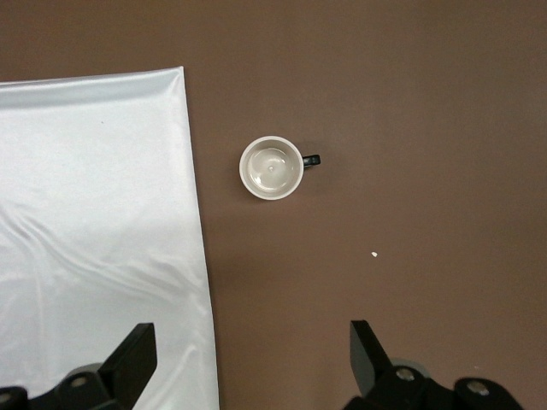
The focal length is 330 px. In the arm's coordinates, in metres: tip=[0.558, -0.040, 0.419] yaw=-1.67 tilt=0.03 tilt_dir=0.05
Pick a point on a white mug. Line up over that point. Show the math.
White mug: pixel (271, 168)
Where the gripper would land: (268, 219)
Error right in the image ~ 0.007 m
Error up in the image ~ 0.090 m
Image right, in the arm's axes = (cos(yaw), sin(yaw)) = (cos(-1.67), sin(-1.67)) = (-0.099, -0.995)
Image up, in the arm's axes = (-sin(yaw), cos(yaw)) = (0.995, -0.099)
Move = error right * image right + error up * image up = 0.007 * (-0.099, -0.995) + 0.090 * (0.995, -0.099) = (0.089, -0.016) m
Goal = tip + move = (0.558, -0.040) + (0.089, -0.016) = (0.647, -0.056) m
Length of the move = sqrt(0.089**2 + (-0.016)**2) = 0.090 m
Already lined up (within 0.02 m)? 0.090 >= 0.02, so no
